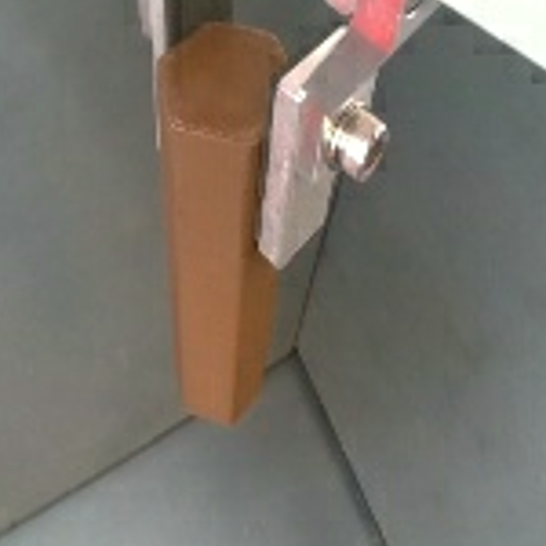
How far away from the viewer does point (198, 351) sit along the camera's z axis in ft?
0.56

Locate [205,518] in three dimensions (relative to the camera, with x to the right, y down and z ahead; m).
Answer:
(-0.040, 0.110, 0.334)

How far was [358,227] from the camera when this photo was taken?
1.154 ft

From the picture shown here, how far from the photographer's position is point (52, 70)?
27.8cm

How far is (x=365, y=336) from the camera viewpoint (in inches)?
13.57

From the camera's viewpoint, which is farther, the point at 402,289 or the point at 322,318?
the point at 322,318

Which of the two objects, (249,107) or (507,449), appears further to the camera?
(507,449)

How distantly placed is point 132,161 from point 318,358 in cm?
14.6

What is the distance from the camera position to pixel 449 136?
326mm

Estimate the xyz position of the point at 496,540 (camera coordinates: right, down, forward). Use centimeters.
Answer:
(11.2, 10.1, 29.9)

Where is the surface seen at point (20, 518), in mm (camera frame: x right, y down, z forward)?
(-147, 108, 314)

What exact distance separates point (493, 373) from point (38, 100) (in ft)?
0.83

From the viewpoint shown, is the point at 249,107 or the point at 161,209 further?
the point at 161,209

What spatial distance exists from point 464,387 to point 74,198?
8.62 inches

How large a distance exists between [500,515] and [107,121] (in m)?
0.25

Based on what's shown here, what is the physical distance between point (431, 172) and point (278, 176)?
0.23 meters

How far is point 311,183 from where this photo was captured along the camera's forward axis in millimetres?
124

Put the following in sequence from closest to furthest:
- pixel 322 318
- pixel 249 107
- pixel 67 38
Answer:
1. pixel 249 107
2. pixel 67 38
3. pixel 322 318

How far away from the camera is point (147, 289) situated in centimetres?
32.0

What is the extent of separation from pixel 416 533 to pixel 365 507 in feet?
0.12

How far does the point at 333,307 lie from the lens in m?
0.36

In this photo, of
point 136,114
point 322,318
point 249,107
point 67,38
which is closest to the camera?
point 249,107

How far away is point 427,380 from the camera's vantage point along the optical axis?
323 mm
